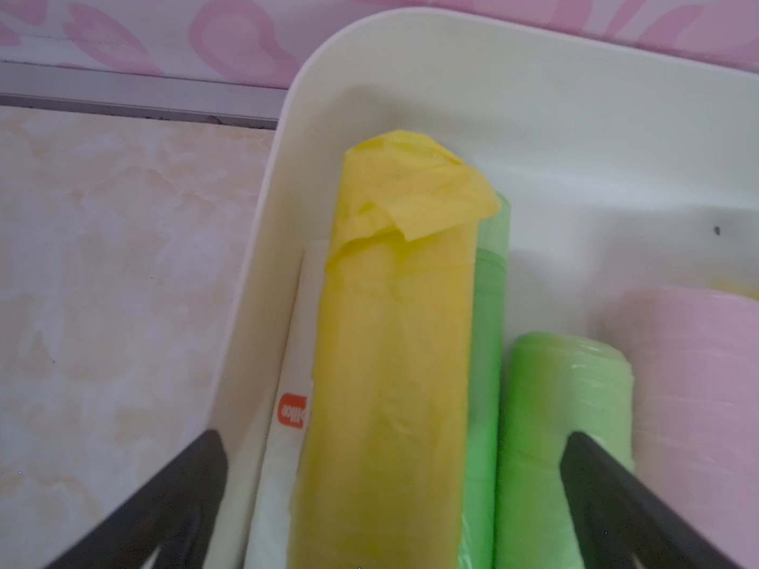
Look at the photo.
Prompt: After a pan to centre the pink roll near 691,336 that goes twice as far as needed, on which side of centre does the pink roll near 691,336 end up, left or right?
Response: Left

Prompt: Which direction would be a mistaken instruction for sliding from the pink roll near 691,336 over to the yellow roll near 381,471 in this image, right or left?
Response: Right

Prompt: Would a camera move just long enough to touch the pink roll near 691,336 be too short to touch the yellow roll near 381,471?
Response: No

Prompt: For someone facing the lens head-on, which arm, right or left, could reach the shallow cream-white plastic storage box near 673,171 without crossing their body?
Response: Left

Prompt: A robot ignoring depth compares the image sizes of the yellow roll near 381,471 and the pink roll near 691,336. Would it overestimate or underestimate the true size of the pink roll near 691,336 relative to the yellow roll near 381,471?
Response: Underestimate

